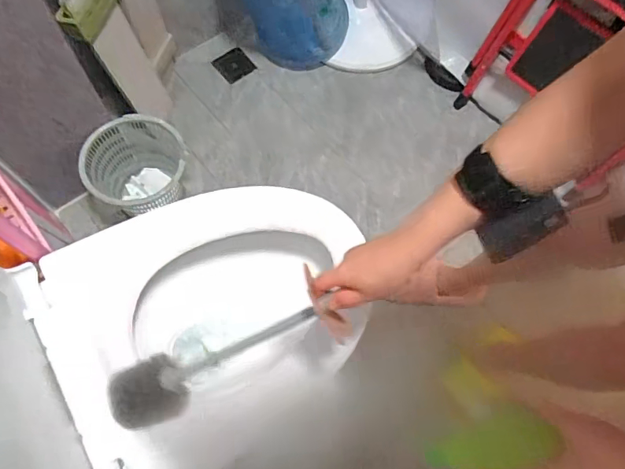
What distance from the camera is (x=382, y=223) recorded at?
1146 mm

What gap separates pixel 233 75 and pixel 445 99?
2.077 feet

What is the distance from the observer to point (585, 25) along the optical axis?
1.02 meters

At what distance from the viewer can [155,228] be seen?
717mm

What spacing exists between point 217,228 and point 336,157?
62.4 centimetres

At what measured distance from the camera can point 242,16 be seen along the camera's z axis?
1.43 meters

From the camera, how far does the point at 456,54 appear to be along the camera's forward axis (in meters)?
1.30

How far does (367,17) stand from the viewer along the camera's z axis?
1.42m

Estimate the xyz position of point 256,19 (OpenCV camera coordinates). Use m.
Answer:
(-0.148, -0.567, 1.223)

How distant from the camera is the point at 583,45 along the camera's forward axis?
3.449 ft

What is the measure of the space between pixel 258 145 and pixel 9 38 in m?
0.70

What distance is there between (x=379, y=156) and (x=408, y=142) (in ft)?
0.33

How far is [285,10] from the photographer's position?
4.010 feet

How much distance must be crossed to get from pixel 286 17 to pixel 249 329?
836 mm

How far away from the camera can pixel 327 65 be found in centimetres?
136.7

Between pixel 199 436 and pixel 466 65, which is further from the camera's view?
pixel 466 65

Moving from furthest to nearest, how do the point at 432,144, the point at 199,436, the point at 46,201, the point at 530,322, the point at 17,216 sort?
1. the point at 432,144
2. the point at 46,201
3. the point at 530,322
4. the point at 17,216
5. the point at 199,436

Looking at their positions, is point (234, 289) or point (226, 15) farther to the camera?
point (226, 15)

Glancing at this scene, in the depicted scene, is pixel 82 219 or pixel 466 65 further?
pixel 466 65

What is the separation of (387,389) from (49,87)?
3.208 feet

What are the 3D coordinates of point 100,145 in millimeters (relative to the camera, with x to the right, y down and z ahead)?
(-485, -202, 1061)

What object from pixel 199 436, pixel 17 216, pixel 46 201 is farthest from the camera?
pixel 46 201

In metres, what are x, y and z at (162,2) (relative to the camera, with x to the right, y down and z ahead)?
(-0.402, -0.622, 1.246)
